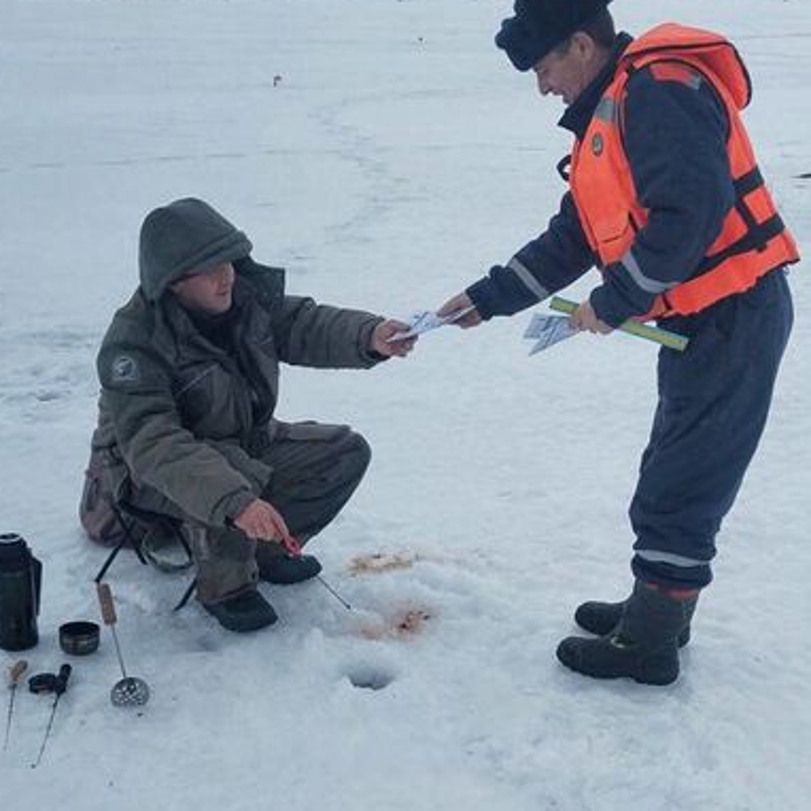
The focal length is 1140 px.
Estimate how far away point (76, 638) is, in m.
3.326
